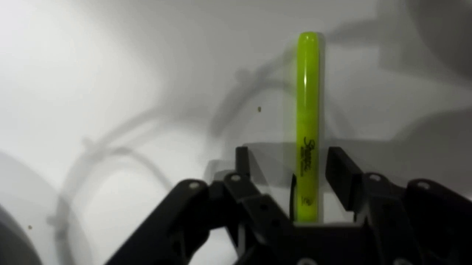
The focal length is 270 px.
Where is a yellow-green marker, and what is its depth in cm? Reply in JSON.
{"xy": [305, 201], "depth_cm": 16.6}
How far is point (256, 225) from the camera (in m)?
0.09
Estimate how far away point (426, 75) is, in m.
0.16
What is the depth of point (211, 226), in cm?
11.9
